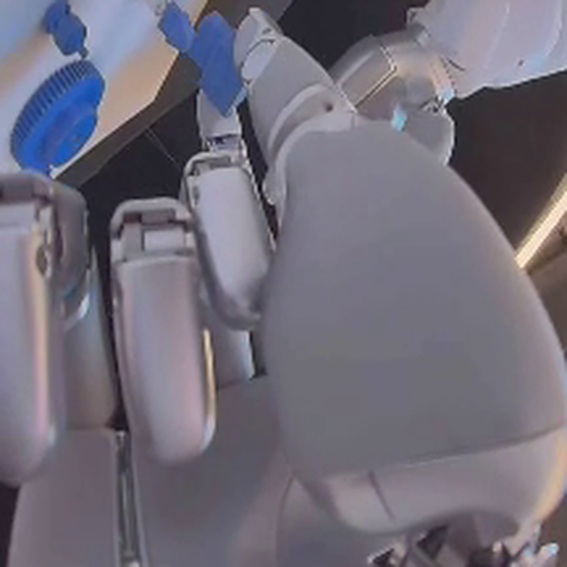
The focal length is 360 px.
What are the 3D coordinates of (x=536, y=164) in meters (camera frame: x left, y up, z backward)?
(-0.915, 0.296, -1.043)

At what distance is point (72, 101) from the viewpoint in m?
0.156

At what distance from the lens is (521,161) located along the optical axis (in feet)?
3.379

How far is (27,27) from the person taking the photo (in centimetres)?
10.5

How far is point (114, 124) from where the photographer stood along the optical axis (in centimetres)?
27.9

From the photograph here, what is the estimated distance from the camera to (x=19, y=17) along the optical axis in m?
0.097

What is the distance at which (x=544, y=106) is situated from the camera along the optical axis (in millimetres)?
948

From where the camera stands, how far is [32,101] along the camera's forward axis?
0.465 feet

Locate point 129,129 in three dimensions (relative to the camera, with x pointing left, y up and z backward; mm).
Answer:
(159, 117, -328)

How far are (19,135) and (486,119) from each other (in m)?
1.172

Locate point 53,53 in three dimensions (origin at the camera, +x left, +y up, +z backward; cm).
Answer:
(11.2, 7.9, -13.3)

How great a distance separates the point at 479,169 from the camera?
1.025m

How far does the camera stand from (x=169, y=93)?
35.9cm
